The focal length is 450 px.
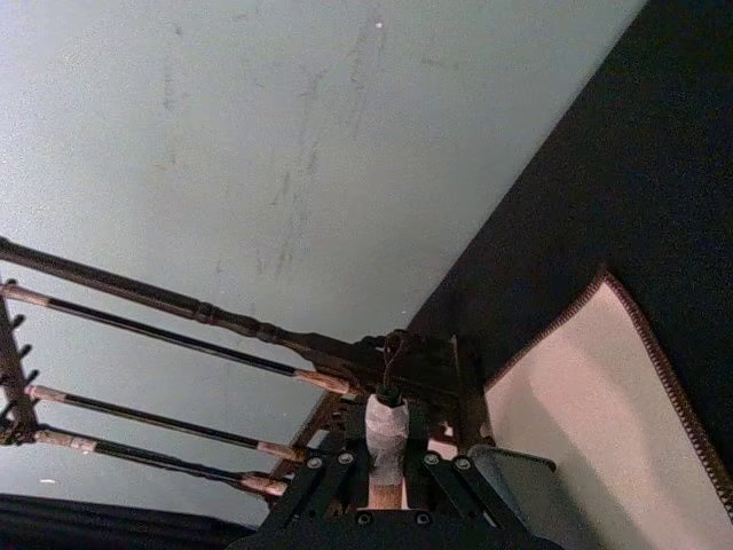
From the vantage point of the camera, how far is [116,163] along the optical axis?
1.293ft

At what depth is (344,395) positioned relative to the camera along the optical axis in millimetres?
342

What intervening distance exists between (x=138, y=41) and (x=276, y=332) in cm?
23.5

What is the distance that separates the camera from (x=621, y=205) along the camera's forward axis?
0.835ft

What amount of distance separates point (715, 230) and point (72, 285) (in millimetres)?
576

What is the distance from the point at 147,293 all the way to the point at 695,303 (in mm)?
285

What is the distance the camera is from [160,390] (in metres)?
0.661

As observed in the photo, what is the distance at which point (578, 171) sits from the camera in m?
0.302

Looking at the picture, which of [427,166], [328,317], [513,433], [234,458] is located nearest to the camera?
[513,433]

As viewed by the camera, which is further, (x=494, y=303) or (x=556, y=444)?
(x=494, y=303)

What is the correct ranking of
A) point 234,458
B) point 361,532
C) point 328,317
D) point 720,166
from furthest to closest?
point 234,458 → point 328,317 → point 720,166 → point 361,532

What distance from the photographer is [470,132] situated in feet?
1.189

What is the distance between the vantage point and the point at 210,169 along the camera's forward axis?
39.5cm

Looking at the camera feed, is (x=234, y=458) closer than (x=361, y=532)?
No

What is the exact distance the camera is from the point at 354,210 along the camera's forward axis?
42.1 cm

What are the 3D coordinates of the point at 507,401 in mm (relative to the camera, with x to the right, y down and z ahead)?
(95, 84, 298)

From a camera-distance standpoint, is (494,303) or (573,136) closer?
(573,136)

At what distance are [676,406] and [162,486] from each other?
983 mm

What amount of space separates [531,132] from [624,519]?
0.909 ft

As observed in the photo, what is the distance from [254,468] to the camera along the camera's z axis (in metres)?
0.842

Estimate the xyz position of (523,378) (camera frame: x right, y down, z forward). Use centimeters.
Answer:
(10.3, 6.6, 28.9)

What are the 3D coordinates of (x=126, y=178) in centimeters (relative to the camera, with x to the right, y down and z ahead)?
(-21.5, -8.8, 40.5)

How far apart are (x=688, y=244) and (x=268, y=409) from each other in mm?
609
